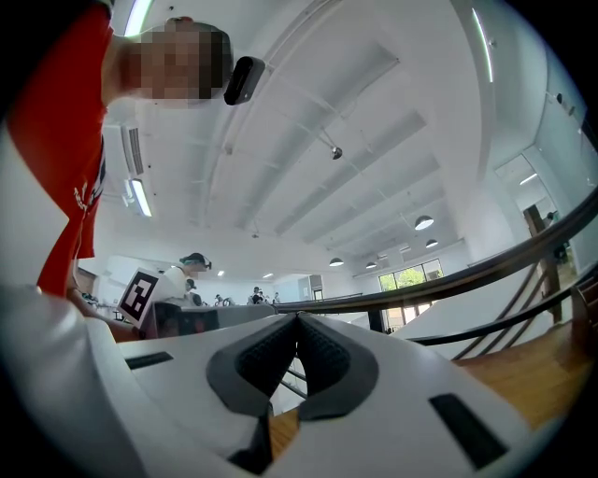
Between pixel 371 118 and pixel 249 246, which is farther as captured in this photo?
pixel 249 246

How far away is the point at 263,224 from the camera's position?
4.558m

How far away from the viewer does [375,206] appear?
4138 mm

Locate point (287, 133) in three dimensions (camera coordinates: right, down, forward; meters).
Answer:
(-0.225, -1.901, 2.144)

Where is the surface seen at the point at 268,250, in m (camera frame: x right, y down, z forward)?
(-1.102, 0.375, 4.870)

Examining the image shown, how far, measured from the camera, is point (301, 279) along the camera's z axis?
5.842 meters

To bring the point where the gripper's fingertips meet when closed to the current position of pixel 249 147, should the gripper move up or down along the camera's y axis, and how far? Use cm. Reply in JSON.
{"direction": "up", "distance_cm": 175.5}

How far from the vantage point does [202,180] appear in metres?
2.482

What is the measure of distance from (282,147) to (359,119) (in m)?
1.544

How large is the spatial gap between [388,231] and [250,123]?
5.830 m

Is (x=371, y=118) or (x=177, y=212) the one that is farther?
(x=177, y=212)

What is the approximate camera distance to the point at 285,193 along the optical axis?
356.7 cm

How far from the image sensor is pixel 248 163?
2.537 meters

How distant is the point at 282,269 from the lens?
496.7cm

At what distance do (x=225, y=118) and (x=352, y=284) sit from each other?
23.477 ft

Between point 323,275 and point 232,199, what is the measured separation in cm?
450.2

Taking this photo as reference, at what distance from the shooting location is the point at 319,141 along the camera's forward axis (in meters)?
2.370

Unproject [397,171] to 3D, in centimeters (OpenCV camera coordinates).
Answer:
(255.1, -180.2, 304.4)

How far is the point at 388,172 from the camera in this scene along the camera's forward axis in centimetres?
309.9

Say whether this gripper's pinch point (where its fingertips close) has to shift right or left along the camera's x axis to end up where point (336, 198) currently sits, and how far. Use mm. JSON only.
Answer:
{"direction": "right", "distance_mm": 1069}

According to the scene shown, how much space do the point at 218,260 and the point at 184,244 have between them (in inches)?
44.32

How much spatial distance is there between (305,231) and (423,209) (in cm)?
458.7

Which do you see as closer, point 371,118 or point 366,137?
point 371,118

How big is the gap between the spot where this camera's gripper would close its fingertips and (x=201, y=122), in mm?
2844

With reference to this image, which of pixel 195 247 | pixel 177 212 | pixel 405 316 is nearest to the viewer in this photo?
pixel 177 212

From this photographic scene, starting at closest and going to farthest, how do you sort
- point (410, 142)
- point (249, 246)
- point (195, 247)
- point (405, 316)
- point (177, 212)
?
point (410, 142) → point (177, 212) → point (195, 247) → point (249, 246) → point (405, 316)

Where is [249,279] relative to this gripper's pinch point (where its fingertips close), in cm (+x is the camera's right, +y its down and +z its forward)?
(-184.0, 138.4, 473.9)
